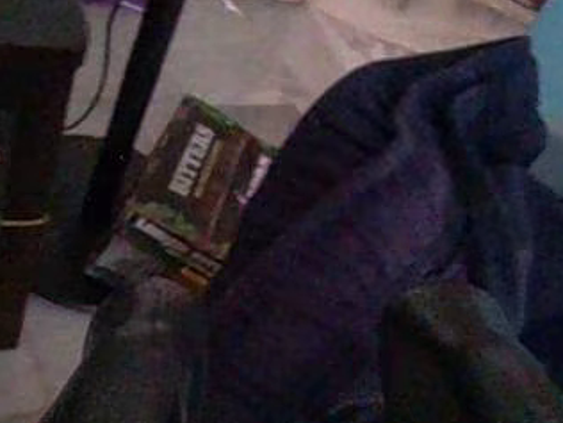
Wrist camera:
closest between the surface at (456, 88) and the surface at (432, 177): the surface at (432, 177)
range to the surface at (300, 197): 25.4 centimeters
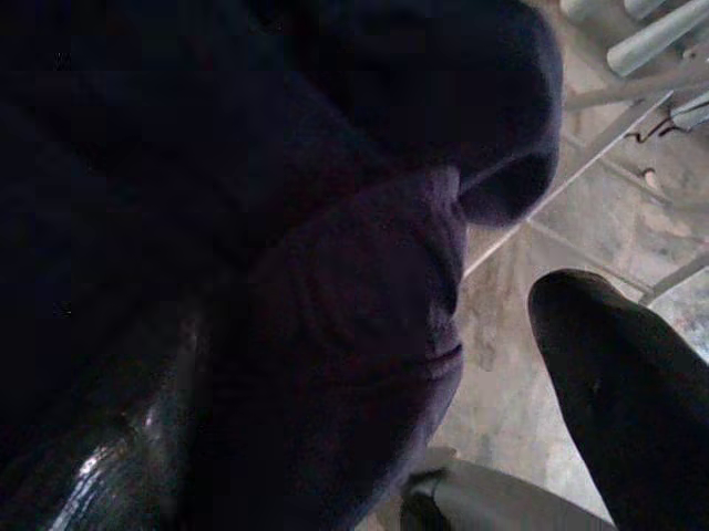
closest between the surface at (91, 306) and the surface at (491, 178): the surface at (91, 306)
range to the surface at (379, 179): 11.2 centimeters
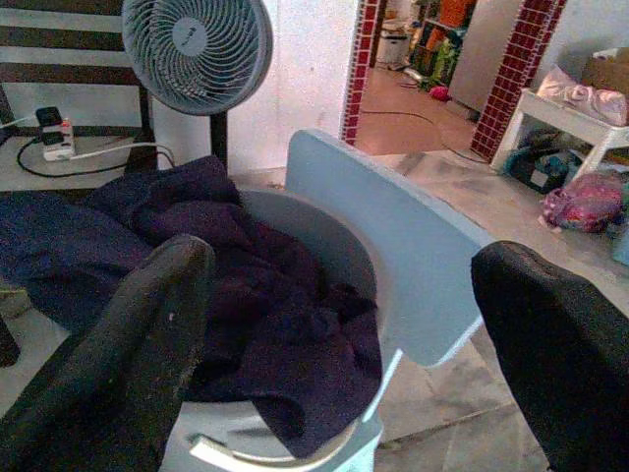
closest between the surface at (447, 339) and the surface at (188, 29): the surface at (447, 339)
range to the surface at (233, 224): 47.8 centimeters
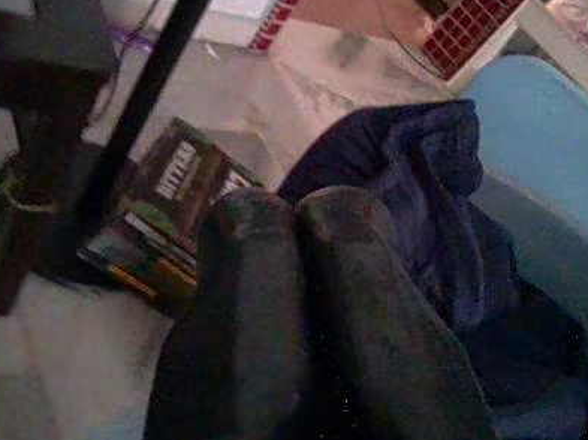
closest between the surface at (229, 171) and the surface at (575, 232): the surface at (575, 232)
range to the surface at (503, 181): 46.1 centimeters
